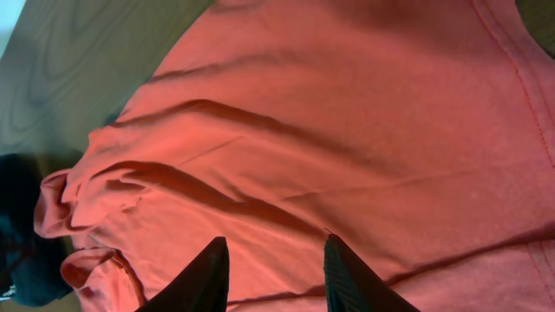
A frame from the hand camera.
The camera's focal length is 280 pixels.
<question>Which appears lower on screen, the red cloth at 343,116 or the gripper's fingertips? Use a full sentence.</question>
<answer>The gripper's fingertips are lower in the image.</answer>
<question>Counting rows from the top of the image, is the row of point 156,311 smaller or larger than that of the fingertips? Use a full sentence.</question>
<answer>The row number is larger for point 156,311.</answer>
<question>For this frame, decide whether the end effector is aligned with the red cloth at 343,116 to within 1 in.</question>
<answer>No.</answer>
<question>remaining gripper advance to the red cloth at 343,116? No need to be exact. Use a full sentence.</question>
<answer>In the gripper's forward direction, the gap from the tips to the red cloth at 343,116 measures 5 in.</answer>
